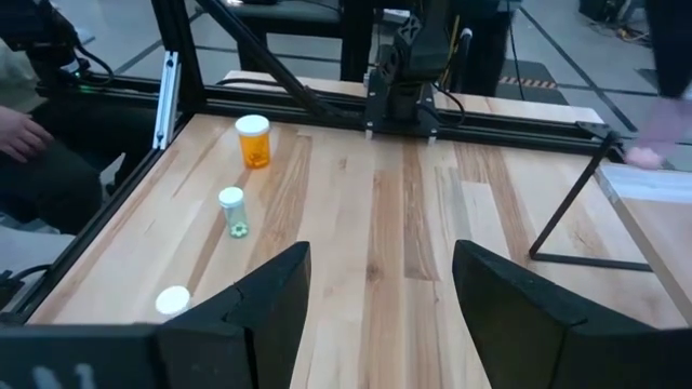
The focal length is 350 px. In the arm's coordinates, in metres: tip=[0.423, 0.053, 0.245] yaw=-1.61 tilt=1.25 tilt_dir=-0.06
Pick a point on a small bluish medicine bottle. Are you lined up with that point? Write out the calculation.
Small bluish medicine bottle: at (231, 201)
Where the gripper would land if lowered vertically: below the picture
Error right in the picture ≈ -0.133 m
Error up in the picture ≈ 0.221 m
Picture right, in the arm's axes = (cos(yaw), sin(yaw)) = (cos(-1.61), sin(-1.61)) = (-0.039, -0.999)
Picture up, in the arm's axes = (-sin(yaw), cos(yaw)) = (0.999, -0.039)
Move = error right × picture right + error up × picture up = -0.133 × (-0.039, -0.999) + 0.221 × (0.999, -0.039) = (0.226, 0.124) m
Goal = tip + move = (0.423, 0.053) + (0.226, 0.124) = (0.649, 0.177) m
Distance to move = √(0.226² + 0.124²) = 0.258 m
Lined up (within 0.02 m)? 0.258 ≥ 0.02, so no
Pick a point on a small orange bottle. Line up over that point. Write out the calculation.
Small orange bottle: at (253, 125)
Where the gripper would land if lowered vertically: below the picture
Error right in the picture ≈ -0.138 m
Error up in the picture ≈ 0.365 m
Picture right, in the arm's axes = (cos(yaw), sin(yaw)) = (cos(-1.61), sin(-1.61)) = (-0.039, -0.999)
Picture up, in the arm's axes = (-sin(yaw), cos(yaw)) = (0.999, -0.039)
Move = error right × picture right + error up × picture up = -0.138 × (-0.039, -0.999) + 0.365 × (0.999, -0.039) = (0.370, 0.124) m
Goal = tip + move = (0.423, 0.053) + (0.370, 0.124) = (0.793, 0.177) m
Distance to move = √(0.370² + 0.124²) = 0.390 m
Lined up before moving (within 0.02 m)? 0.390 ≥ 0.02, so no
